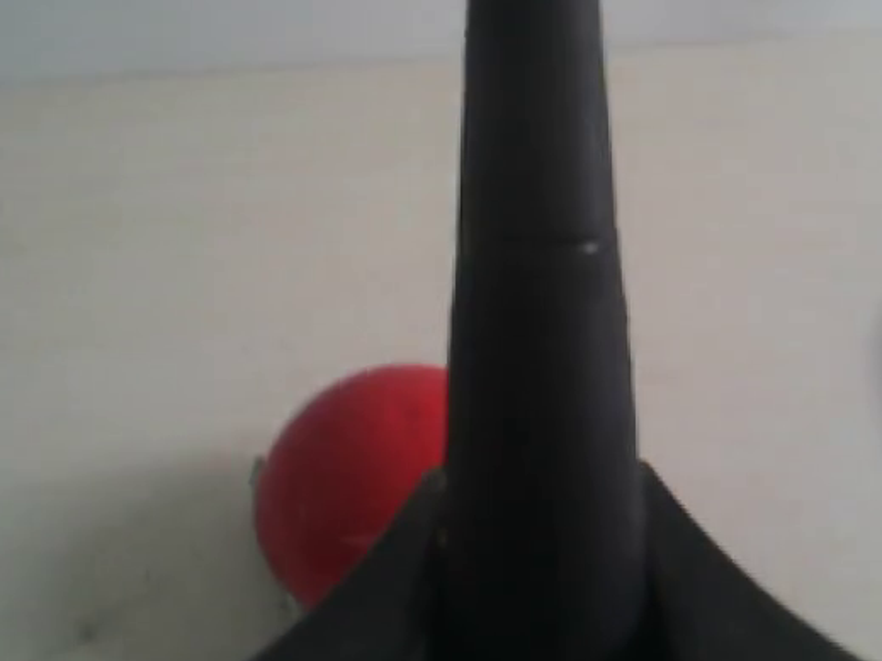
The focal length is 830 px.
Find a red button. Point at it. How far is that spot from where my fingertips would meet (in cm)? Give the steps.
Where the fingertips would meet: at (539, 521), depth ≈ 12.0 cm
Red button: at (347, 476), depth ≈ 23.4 cm
Forward = object depth − fingertip depth = 23.4 − 12.0 = 11.4 cm
Right of the fingertips ≈ -5.2 cm
Down from the fingertips ≈ 1.8 cm
Straight-line distance = √(forward² + right² + down²) = √(11.4² + (-5.2)² + 1.8²) = 12.7 cm
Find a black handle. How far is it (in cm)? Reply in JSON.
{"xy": [539, 355], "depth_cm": 8.5}
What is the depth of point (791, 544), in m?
0.303
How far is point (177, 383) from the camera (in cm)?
33.6
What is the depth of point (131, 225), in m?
0.398
